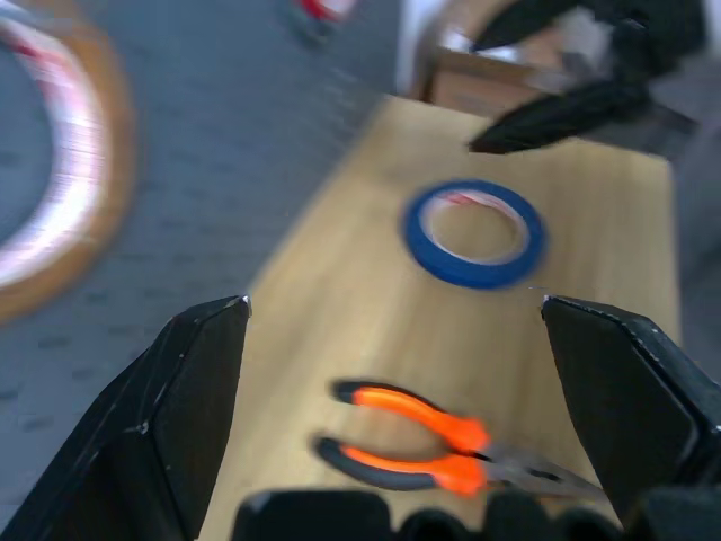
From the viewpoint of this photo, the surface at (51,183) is 160 millimeters away.
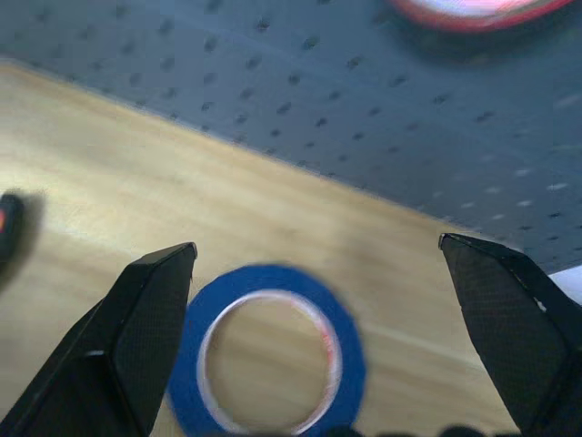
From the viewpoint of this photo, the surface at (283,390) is 208 millimeters away.
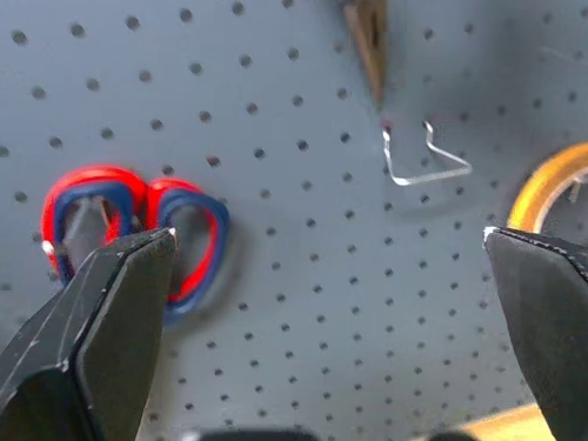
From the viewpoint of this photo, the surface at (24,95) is 210 millimeters away.
